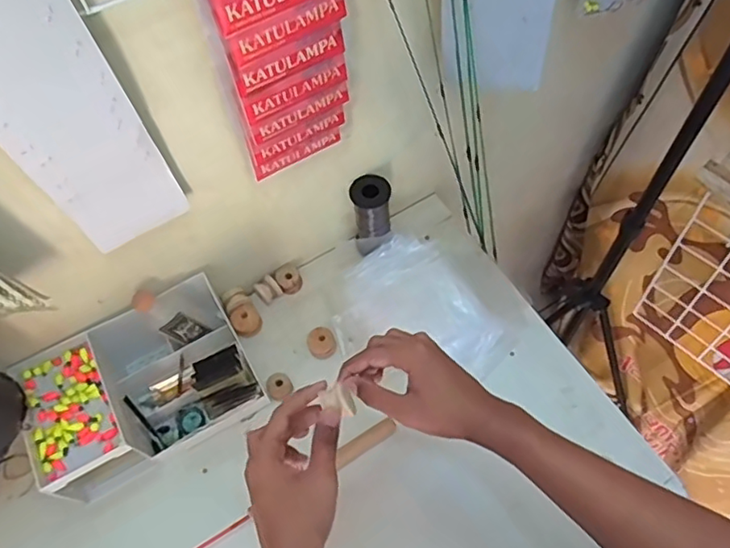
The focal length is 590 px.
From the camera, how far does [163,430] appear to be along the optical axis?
2.199ft

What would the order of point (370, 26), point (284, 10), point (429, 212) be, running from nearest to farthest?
point (284, 10)
point (370, 26)
point (429, 212)

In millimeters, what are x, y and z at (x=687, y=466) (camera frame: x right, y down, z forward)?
(601, 358, 1102)

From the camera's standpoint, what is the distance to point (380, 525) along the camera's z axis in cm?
55.7

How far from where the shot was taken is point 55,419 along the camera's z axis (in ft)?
2.020

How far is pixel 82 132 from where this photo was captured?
44.3 centimetres

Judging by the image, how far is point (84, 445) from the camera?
0.601 metres

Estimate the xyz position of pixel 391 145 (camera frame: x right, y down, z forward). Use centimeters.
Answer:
(3.1, -15.2, 69.9)

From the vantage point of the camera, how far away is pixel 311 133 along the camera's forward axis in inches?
22.69

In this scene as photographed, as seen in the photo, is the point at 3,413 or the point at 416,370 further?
the point at 3,413

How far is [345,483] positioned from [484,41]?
43.5 cm

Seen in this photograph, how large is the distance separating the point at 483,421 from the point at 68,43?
40.1cm

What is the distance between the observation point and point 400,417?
0.487m

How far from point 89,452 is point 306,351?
0.844 ft

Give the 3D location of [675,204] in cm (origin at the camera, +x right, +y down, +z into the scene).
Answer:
(48.9, -11.0, 93.3)

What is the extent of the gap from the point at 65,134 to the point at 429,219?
499mm

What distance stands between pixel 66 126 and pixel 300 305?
0.380m

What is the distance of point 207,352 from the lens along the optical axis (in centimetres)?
67.9

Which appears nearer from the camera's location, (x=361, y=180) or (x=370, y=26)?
(x=370, y=26)

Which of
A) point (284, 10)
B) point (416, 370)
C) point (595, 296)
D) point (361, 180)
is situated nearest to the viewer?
point (284, 10)

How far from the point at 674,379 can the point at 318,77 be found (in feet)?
3.040

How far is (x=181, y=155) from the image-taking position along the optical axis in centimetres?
54.8

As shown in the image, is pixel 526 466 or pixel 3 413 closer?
pixel 526 466
